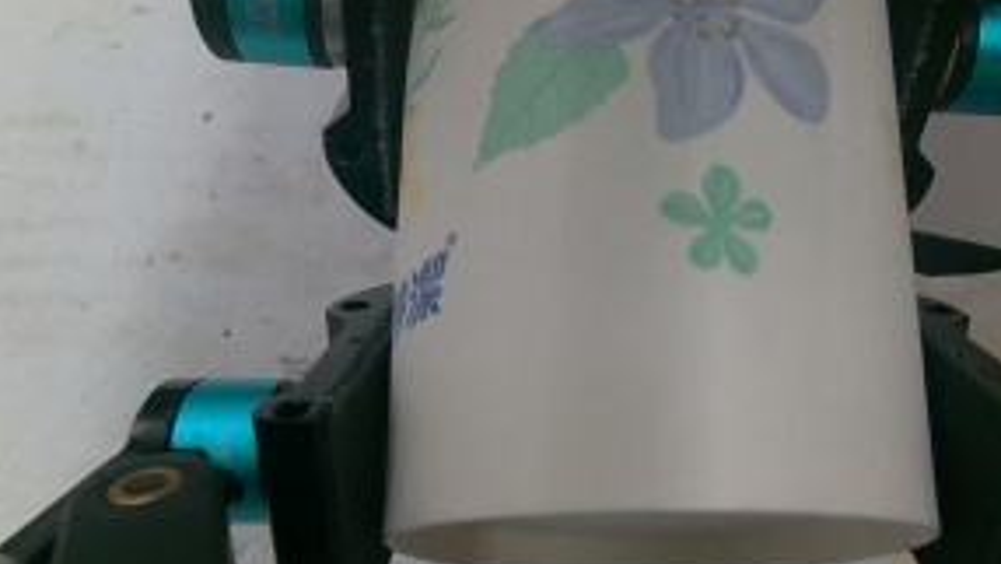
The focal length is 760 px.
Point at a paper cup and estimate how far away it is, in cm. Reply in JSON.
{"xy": [670, 345], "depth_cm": 5.4}
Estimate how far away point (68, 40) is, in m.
0.227
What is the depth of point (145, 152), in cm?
21.8
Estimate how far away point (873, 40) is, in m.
0.066
